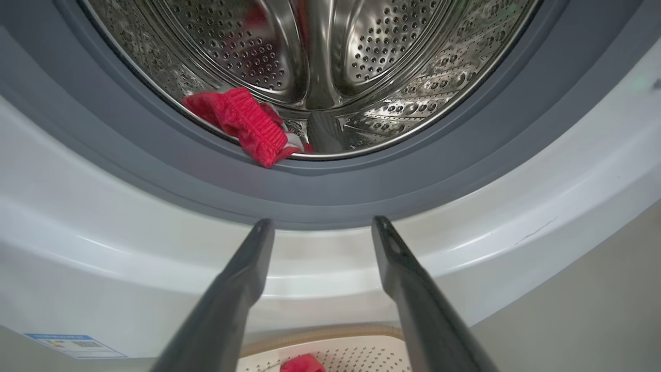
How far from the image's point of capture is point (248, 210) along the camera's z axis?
0.538 feet

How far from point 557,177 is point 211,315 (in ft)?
0.753

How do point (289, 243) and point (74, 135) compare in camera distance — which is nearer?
point (74, 135)

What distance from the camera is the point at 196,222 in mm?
166

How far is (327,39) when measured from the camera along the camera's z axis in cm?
39.0

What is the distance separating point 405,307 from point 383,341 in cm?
29.4

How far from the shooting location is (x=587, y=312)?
48.8 centimetres

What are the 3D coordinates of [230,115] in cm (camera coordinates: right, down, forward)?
(-7.1, -4.7, 18.3)

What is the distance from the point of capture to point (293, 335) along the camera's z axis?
0.280 meters

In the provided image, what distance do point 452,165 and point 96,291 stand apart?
27.4 centimetres

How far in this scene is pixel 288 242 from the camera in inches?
7.80

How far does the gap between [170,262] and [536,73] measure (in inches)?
11.05

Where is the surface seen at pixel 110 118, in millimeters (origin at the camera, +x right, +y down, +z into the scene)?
(-112, -32, 126)

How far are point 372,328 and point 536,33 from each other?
0.317 m

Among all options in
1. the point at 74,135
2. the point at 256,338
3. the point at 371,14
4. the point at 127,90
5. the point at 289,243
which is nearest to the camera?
the point at 74,135

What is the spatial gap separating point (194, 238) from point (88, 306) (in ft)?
0.381

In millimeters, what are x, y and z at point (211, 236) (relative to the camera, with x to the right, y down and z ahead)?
(-83, 40, 179)

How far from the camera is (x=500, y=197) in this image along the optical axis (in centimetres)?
18.8

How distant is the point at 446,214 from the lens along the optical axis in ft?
0.644

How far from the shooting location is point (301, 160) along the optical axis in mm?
214

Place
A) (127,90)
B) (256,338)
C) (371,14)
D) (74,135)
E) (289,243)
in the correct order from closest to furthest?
(74,135) < (127,90) < (289,243) < (256,338) < (371,14)

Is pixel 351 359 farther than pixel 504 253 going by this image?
Yes
